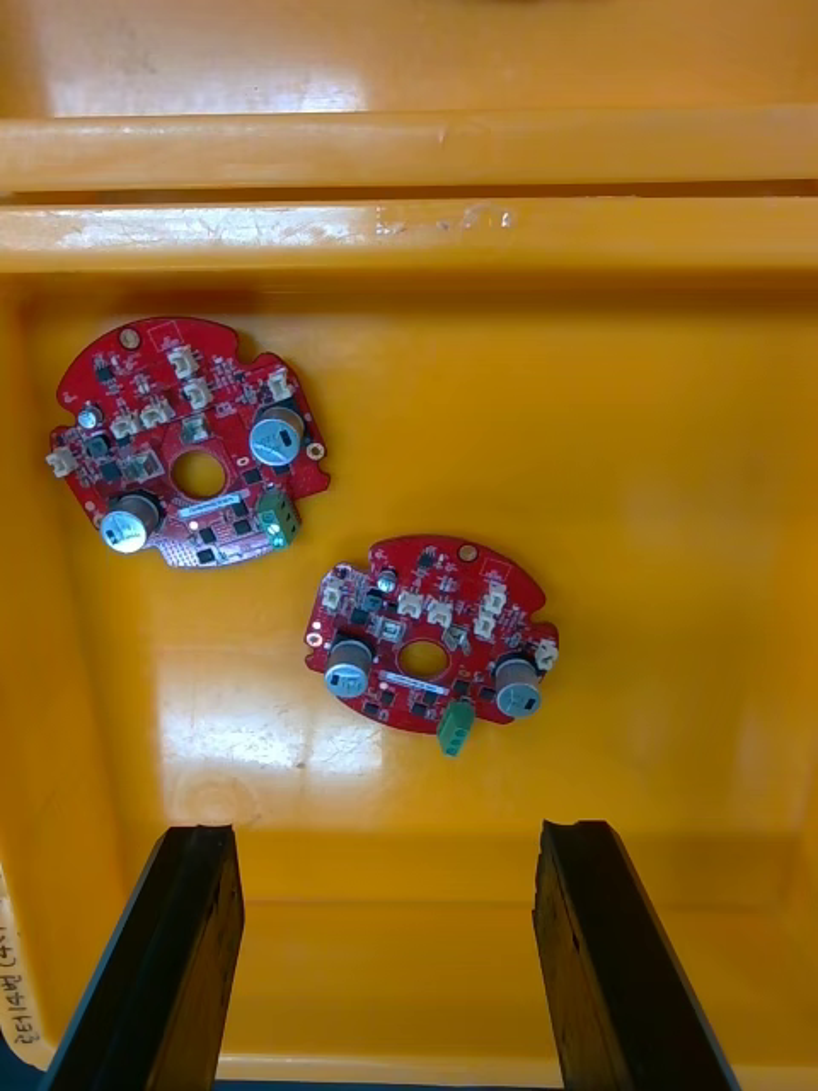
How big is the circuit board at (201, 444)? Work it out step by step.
True size ≈ 8.4 cm
Opposite edges: (72, 424), (317, 462)
Size in pixels = √((317 - 72)² + (462 - 424)²) = 248 px
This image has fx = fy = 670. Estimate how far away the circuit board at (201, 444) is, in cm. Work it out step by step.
Distance = focal length · true size / size in pixels = 670 · 8.4 / 248 = 22.7 cm
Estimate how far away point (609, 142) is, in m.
0.149
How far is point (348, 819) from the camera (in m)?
0.295
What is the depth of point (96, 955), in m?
0.281
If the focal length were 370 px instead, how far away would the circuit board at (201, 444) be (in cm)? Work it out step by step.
Distance = focal length · true size / size in pixels = 370 · 8.4 / 248 = 12.5 cm
